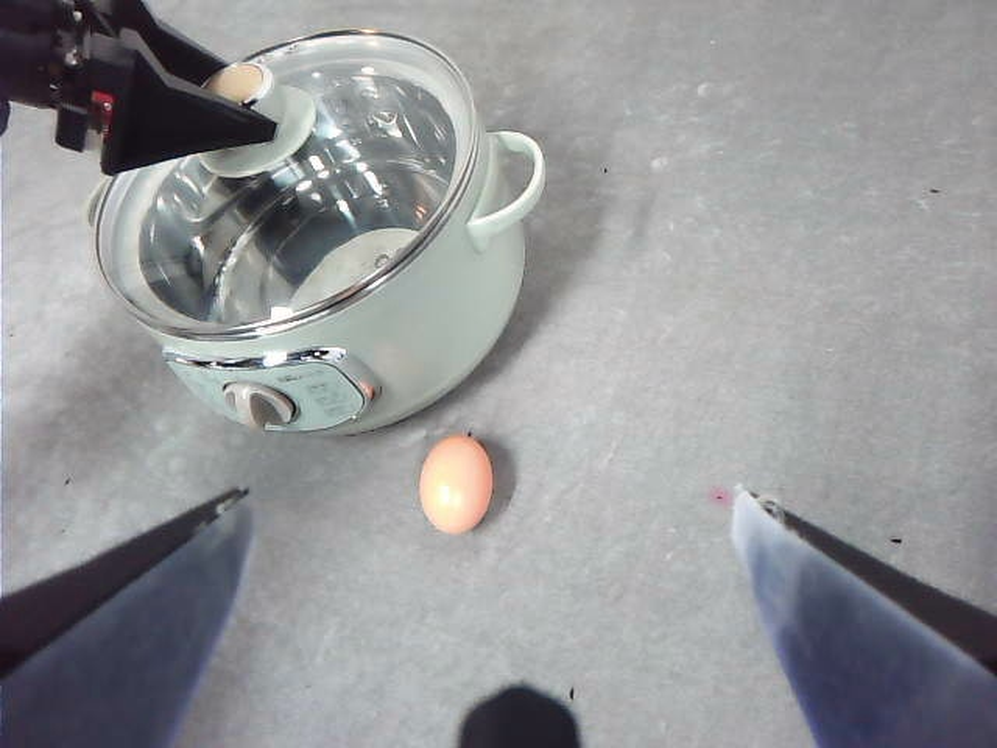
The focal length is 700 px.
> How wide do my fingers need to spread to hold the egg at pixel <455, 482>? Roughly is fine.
42 mm
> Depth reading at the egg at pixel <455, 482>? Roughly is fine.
398 mm
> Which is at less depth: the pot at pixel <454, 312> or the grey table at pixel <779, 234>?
The pot
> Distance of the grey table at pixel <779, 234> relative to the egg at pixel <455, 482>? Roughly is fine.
274 mm
